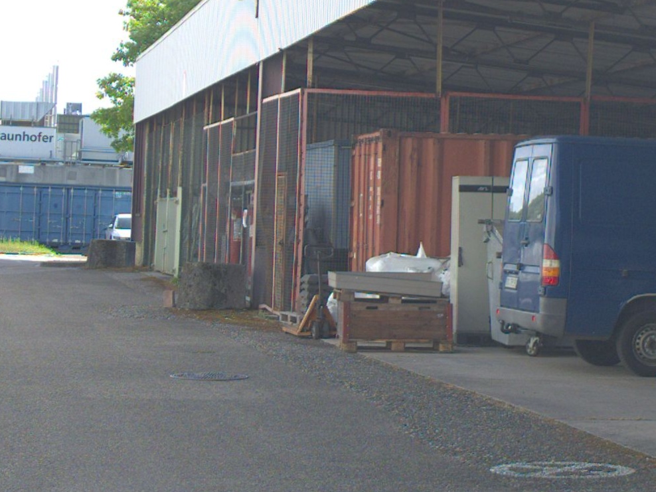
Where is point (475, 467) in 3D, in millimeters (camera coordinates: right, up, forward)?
(901, -1348, 13965)

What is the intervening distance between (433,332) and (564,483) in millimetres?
11931

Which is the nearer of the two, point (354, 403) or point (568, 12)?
point (354, 403)

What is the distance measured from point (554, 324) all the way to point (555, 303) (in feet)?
0.68

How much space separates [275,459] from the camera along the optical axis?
1408cm

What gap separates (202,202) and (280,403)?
3326 cm

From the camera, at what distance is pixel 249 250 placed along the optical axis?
41.6m

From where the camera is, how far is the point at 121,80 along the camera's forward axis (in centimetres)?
7206

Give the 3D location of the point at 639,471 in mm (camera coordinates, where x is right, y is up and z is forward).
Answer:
(1873, -1345, 13782)

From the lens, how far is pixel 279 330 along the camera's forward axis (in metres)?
28.8

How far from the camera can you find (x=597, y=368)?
75.2 feet

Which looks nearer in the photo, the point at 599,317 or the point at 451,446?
the point at 451,446

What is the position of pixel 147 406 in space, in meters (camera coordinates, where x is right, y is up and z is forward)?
(-1.39, -1.23, 17.55)

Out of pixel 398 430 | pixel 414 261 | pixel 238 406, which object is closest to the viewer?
pixel 398 430

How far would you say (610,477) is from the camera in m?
13.4

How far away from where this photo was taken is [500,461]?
46.8 ft

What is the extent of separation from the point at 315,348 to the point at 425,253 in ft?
13.1

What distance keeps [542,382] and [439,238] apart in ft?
27.7

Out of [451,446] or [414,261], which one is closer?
[451,446]

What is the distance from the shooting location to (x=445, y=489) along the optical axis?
12.8 m

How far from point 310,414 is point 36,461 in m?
4.00

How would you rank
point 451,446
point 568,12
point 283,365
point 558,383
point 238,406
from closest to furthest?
point 451,446, point 238,406, point 558,383, point 283,365, point 568,12

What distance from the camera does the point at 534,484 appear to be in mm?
13117
